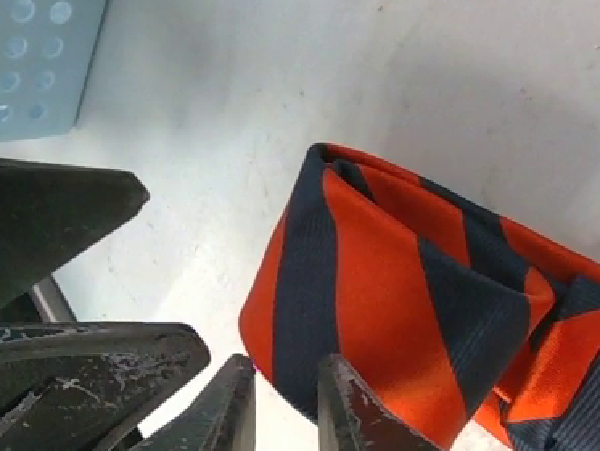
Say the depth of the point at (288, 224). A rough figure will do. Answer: about 17 centimetres
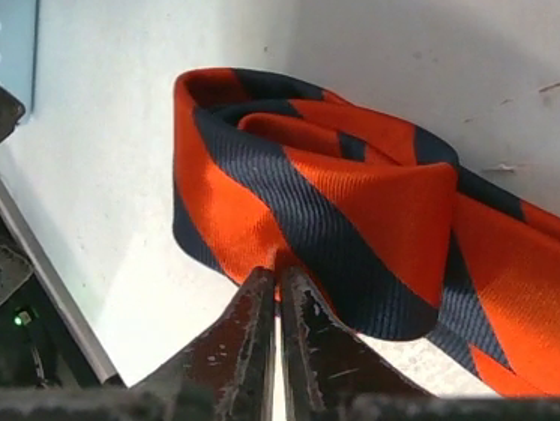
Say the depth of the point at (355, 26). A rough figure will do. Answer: about 15 centimetres
